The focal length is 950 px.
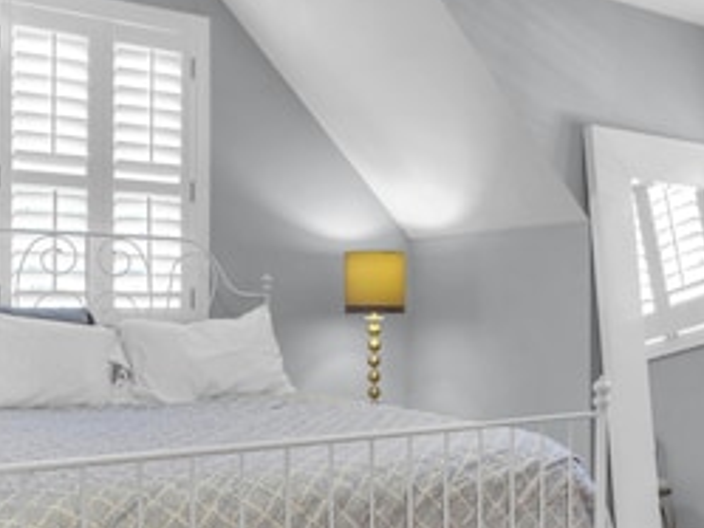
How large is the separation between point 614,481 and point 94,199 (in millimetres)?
2246

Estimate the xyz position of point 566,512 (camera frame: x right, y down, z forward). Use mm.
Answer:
(540, 625, 2292)

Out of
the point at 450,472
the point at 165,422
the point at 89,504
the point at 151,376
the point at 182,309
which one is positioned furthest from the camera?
the point at 182,309

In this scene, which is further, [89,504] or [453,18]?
[453,18]

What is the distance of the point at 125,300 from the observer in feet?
12.7

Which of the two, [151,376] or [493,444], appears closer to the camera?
[493,444]

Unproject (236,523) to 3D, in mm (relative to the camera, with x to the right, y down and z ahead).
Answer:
(-221, 508, 1848)

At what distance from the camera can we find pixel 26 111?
3.72 m

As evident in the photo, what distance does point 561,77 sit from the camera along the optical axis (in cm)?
349

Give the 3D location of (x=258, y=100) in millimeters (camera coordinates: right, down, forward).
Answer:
(-385, -697, 4231)

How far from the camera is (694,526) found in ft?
11.3

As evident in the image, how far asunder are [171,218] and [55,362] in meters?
0.95

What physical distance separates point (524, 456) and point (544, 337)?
145 cm

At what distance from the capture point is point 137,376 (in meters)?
3.38

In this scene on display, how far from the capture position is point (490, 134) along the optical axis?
11.6 feet

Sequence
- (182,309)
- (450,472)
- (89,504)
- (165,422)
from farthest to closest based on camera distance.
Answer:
1. (182,309)
2. (165,422)
3. (450,472)
4. (89,504)

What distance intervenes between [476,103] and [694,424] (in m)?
1.50

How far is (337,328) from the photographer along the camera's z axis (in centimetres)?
435

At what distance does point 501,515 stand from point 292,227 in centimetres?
229

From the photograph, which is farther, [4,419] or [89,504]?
[4,419]

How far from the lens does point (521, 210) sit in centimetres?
375

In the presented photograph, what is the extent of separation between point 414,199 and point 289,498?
2.52 metres

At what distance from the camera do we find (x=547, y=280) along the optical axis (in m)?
3.67
